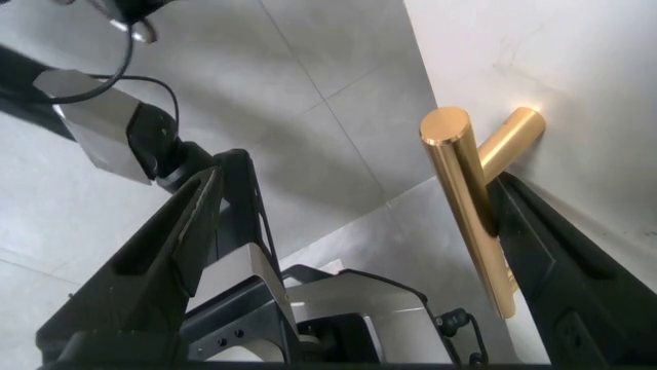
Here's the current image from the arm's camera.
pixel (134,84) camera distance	24 inches
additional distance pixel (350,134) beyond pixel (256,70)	6 inches
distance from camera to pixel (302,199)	37 inches
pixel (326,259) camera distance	41 inches
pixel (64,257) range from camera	33 inches
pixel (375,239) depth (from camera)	39 inches
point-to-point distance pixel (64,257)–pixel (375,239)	32 inches
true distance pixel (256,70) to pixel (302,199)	15 inches
